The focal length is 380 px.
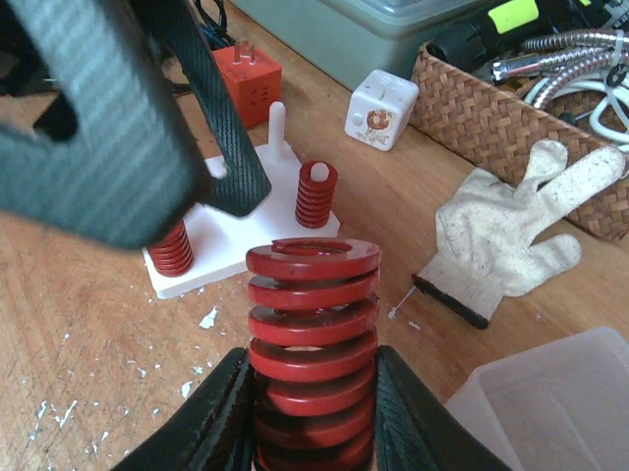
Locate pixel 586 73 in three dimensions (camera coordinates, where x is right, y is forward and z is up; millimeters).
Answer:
(261, 359, 153)

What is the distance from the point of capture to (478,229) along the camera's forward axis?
34.7cm

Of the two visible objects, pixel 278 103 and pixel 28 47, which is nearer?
pixel 28 47

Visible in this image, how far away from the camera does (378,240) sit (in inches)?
13.67

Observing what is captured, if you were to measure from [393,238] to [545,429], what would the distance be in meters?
0.182

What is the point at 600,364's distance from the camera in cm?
23.9

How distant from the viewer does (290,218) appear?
1.092ft

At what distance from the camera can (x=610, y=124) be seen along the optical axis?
0.354 m

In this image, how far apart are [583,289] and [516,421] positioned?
148 mm

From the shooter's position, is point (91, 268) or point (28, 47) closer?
point (28, 47)

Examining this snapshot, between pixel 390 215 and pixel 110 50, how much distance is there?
1.103ft

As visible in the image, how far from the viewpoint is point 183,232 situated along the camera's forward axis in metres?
0.272

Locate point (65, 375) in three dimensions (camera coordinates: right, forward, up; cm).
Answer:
(-16.5, 25.3, -9.5)

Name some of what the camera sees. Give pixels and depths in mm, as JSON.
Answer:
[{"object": "large red spring", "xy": [314, 294], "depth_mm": 72}, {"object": "white cube", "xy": [382, 109], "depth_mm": 379}, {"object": "wicker basket", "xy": [512, 88], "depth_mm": 375}, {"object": "orange block", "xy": [246, 78], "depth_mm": 370}, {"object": "white glove", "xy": [512, 231], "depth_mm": 337}]

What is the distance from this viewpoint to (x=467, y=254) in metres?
0.330

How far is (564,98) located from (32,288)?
0.516 metres

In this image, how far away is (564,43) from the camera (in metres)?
0.357

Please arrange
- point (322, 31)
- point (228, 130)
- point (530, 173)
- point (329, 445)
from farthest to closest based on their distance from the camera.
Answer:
1. point (322, 31)
2. point (530, 173)
3. point (228, 130)
4. point (329, 445)
